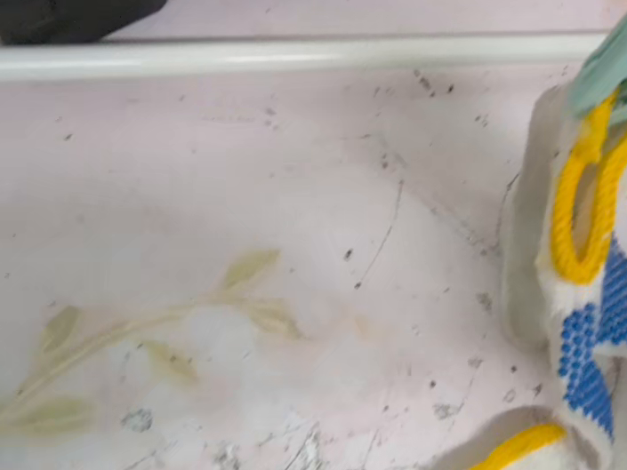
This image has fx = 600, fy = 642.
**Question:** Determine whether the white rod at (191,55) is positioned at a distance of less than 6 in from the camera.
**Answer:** No.

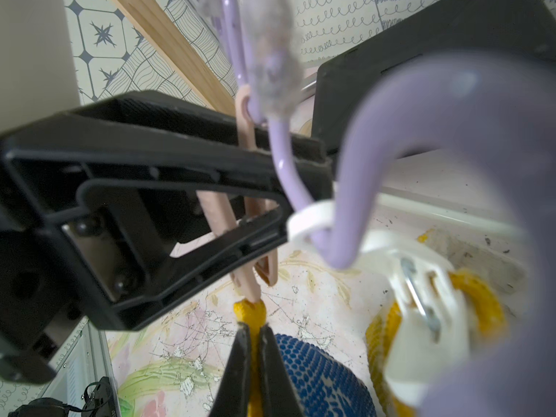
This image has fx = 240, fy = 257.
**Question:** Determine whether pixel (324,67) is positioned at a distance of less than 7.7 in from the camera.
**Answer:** No.

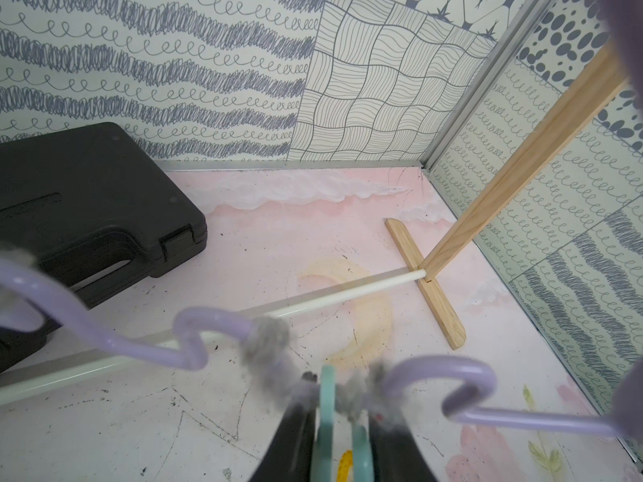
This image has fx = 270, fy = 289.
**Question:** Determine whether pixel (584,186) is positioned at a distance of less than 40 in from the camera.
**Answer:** Yes.

